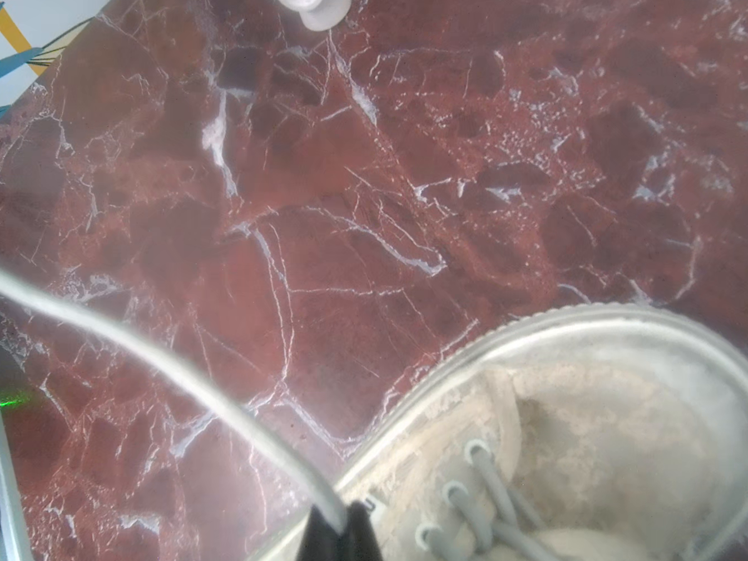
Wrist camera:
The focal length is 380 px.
(1) From this vantage point, how far off is the marble seen at x=316, y=204?
Solution: 23.4cm
(2) Give the vertical distance between the gripper's pointing direction and the marble seen at x=316, y=204 in the hand-mounted camera view.
Solution: up 3.7cm
(3) Which way is the shoe seen at x=564, y=472 from the fingertips, left or right, and how far?
Solution: right 8.2cm
(4) Which way, and how far, should the hand shift sideways to be centered on the marble seen at x=316, y=204?
Solution: left 1.3cm
